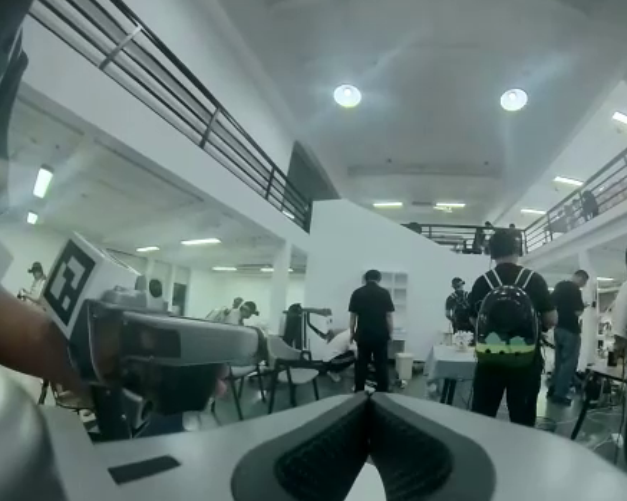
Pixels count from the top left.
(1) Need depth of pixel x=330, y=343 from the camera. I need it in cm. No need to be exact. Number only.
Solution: 366
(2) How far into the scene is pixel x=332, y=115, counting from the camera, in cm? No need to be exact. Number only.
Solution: 552
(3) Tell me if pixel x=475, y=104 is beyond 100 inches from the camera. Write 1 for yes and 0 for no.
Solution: 1
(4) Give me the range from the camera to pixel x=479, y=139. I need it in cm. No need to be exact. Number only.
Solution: 509
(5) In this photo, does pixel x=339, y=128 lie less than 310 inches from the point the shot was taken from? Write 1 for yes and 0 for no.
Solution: 1
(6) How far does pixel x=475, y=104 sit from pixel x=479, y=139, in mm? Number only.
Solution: 1362
